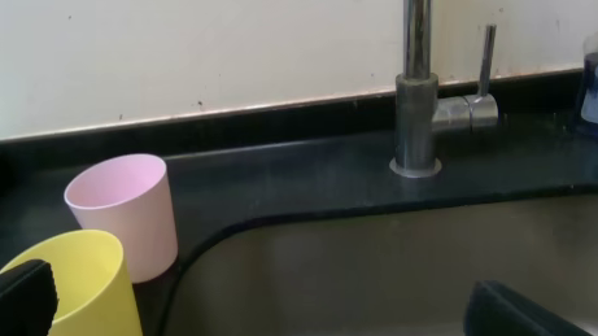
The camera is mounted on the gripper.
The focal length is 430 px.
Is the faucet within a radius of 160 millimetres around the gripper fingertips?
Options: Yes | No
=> No
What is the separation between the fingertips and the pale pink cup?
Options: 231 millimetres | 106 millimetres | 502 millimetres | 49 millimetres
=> 231 millimetres
